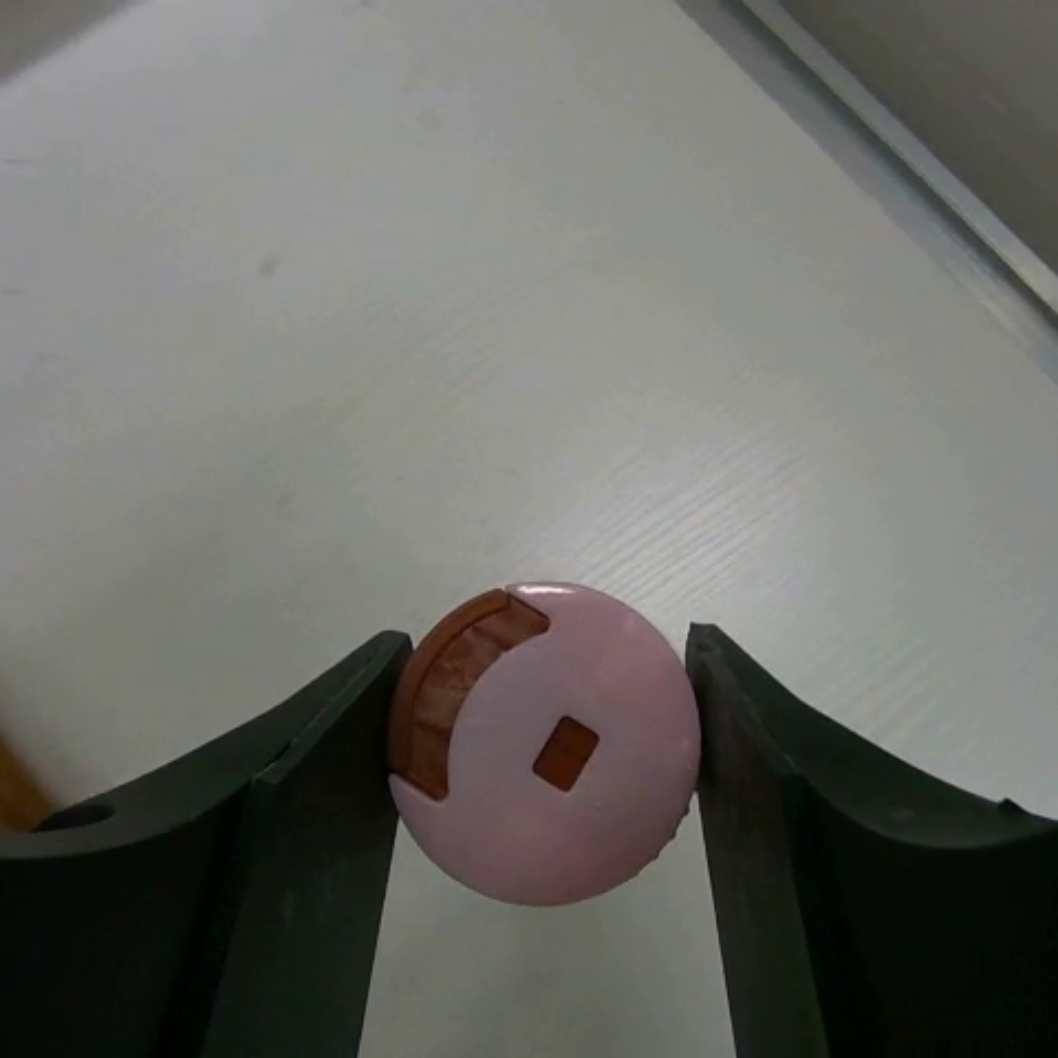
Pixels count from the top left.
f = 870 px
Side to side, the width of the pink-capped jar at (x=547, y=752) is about 4.2 cm.
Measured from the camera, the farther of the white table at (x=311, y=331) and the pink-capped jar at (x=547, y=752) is the white table.
